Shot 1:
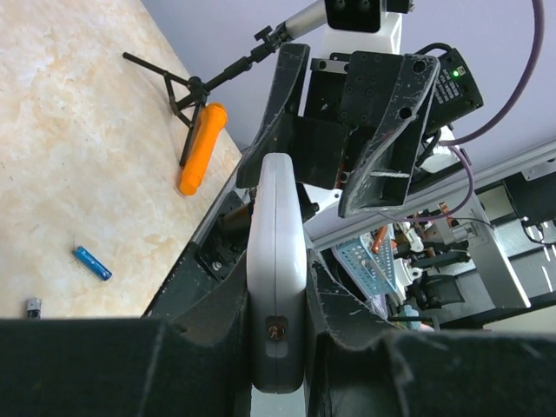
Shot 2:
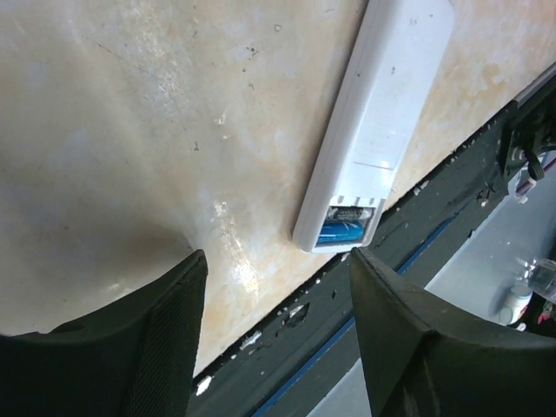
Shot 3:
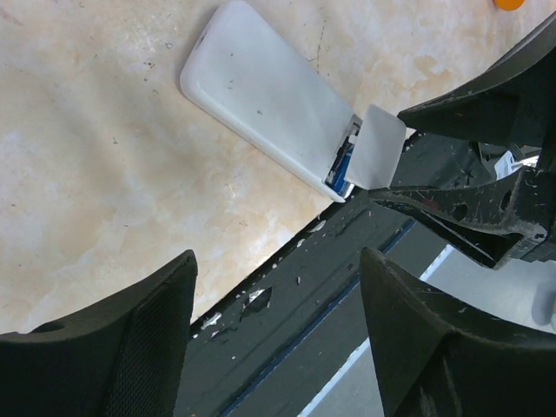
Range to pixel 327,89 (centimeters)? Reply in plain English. Pixel 327,89 has a depth from the camera of 21.9 cm.
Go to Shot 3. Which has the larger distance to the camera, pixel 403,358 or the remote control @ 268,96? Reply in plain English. From the camera's viewpoint, the farther of pixel 403,358 and the remote control @ 268,96 is the remote control @ 268,96.
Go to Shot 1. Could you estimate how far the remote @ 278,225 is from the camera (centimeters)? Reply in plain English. From the lens, the remote @ 278,225 is about 11.1 cm away.
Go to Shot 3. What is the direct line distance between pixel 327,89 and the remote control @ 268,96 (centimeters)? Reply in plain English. Pixel 327,89 and the remote control @ 268,96 sit about 4.3 cm from each other.
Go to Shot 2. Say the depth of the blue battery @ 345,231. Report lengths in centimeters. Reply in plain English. The blue battery @ 345,231 lies at roughly 19.4 cm from the camera.
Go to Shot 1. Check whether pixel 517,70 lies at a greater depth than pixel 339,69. Yes.
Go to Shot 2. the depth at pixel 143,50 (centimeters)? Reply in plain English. The scene depth at pixel 143,50 is 10.9 cm.
